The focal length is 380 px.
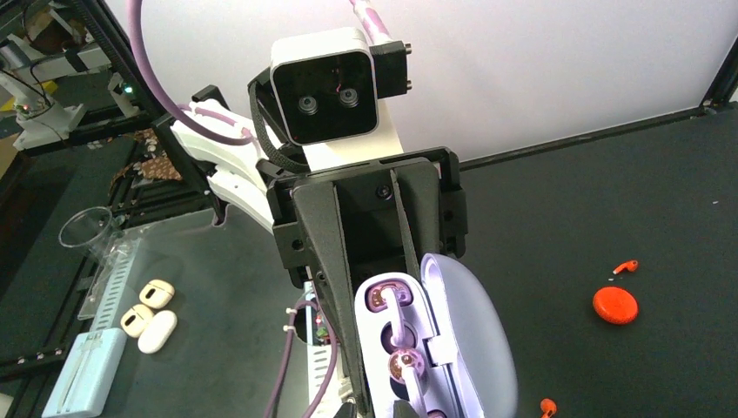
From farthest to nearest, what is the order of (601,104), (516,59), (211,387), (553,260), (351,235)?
1. (601,104)
2. (516,59)
3. (553,260)
4. (211,387)
5. (351,235)

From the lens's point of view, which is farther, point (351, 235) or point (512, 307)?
point (512, 307)

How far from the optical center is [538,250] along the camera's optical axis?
57.7 centimetres

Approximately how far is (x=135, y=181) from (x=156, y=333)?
0.463 meters

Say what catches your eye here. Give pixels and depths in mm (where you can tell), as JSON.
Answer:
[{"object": "red-orange earbud", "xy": [623, 266], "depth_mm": 527}, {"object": "pale blue box", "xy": [86, 371], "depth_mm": 544}, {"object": "case", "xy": [469, 340], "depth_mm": 112}, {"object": "clear cup", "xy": [86, 228]}]

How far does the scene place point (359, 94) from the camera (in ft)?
0.536

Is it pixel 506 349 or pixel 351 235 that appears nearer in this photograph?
pixel 506 349

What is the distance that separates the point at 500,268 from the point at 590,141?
34.6 cm

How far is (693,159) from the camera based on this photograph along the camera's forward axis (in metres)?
0.638

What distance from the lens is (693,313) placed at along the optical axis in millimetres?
476

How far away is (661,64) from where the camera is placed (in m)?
0.697

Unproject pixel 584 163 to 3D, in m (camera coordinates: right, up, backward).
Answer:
(0.398, 0.085, -0.679)

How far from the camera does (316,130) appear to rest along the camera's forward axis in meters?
0.172

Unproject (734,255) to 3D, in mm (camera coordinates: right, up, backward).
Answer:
(511, -63, -515)

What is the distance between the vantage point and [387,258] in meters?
0.184

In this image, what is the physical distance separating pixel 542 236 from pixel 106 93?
4.318ft

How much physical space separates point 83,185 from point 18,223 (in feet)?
1.107

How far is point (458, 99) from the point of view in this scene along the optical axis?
0.693 meters
